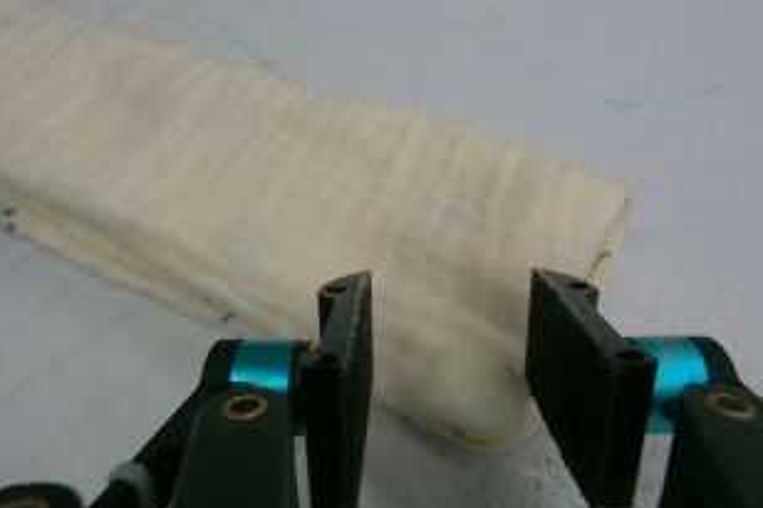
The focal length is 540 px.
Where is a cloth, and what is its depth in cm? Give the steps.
Pixel: (226, 184)
Edge pixels: (178, 306), (276, 76)
Apparent span = √((276 - 178)² + (306 - 76)²) = 250 px
Actual span ≈ 7.1 cm
Depth = focal length · actual span / apparent span = 540 · 7.1 / 250 = 15.3 cm
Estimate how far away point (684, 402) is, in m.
0.067
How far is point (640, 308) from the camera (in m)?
0.127
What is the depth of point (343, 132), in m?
0.136
